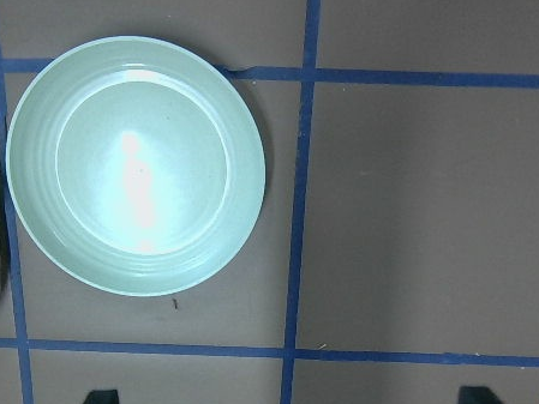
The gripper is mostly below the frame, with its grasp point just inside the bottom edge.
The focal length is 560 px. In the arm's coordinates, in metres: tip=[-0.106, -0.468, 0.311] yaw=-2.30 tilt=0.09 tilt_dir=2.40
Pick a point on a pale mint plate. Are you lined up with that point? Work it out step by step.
Pale mint plate: at (135, 156)
Where the gripper would land: (269, 199)
Offset right in the picture ≈ -0.105 m
Offset up in the picture ≈ 0.038 m
Picture right, in the arm's axes = (cos(yaw), sin(yaw)) = (cos(-2.30), sin(-2.30)) = (-0.666, -0.746)
Picture up, in the arm's axes = (-sin(yaw), cos(yaw)) = (0.746, -0.666)
Move = offset right × picture right + offset up × picture up = -0.105 × (-0.666, -0.746) + 0.038 × (0.746, -0.666) = (0.098, 0.053) m
Goal = tip + move = (-0.106, -0.468) + (0.098, 0.053) = (-0.008, -0.415) m
Distance to move = √(0.098² + 0.053²) = 0.111 m
Lined up (within 0.02 m)? 0.111 ≥ 0.02, so no
